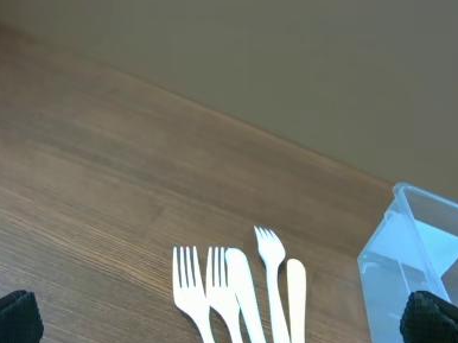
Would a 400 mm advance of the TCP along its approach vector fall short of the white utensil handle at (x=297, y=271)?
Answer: nope
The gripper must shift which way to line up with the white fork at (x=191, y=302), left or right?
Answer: left
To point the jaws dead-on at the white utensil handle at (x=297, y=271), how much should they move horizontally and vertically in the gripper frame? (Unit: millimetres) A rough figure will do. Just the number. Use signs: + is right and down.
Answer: [69, 175]
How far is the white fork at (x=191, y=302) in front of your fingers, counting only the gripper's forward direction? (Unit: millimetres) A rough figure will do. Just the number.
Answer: 157
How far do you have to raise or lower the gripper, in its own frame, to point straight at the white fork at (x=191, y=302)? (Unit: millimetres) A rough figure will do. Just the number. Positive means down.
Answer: 153
